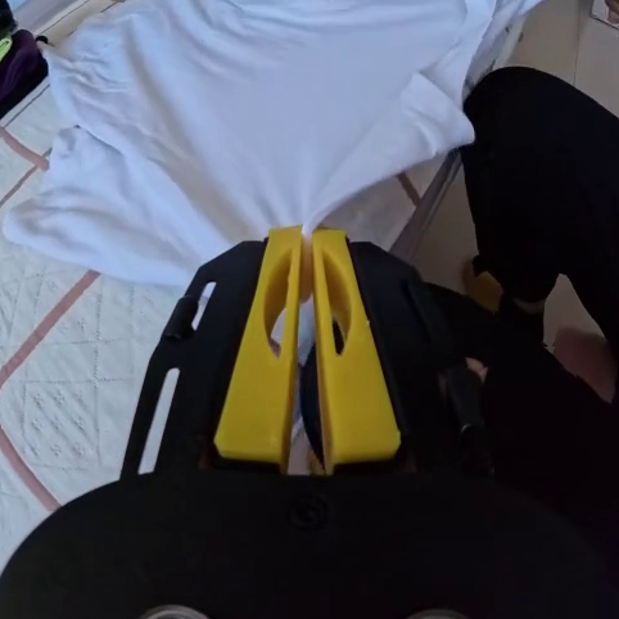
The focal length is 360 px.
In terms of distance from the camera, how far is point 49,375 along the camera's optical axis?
19.6 centimetres

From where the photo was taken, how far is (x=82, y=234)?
22.1 cm

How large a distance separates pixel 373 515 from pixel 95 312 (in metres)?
0.215

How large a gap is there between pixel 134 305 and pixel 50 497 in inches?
5.41

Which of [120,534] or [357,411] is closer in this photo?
[120,534]

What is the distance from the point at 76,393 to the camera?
0.193m

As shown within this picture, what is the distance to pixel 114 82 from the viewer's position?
29.2cm

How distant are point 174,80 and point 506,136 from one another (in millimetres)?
327

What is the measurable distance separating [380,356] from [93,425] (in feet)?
0.619

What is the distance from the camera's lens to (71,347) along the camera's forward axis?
201 millimetres

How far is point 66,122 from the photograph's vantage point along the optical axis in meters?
0.295

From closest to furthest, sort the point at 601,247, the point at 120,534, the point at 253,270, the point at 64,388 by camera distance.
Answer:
the point at 120,534 → the point at 253,270 → the point at 64,388 → the point at 601,247

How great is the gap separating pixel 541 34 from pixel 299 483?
68.79 inches

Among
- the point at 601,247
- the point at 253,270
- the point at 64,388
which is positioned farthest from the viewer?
the point at 601,247

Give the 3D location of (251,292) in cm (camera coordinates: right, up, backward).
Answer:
(-1.6, 0.4, -9.5)

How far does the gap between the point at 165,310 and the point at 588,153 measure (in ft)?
1.159

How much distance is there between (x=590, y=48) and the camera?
973 mm

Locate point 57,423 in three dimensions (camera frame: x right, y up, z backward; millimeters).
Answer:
(-152, -78, -187)

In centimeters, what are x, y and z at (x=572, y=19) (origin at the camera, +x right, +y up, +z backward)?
(129.4, 127.2, -104.9)

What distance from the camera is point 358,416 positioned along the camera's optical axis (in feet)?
0.236

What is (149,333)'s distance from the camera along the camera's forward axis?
0.664 ft

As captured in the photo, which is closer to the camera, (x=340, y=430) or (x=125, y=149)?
(x=340, y=430)

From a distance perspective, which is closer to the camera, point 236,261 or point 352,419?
point 352,419
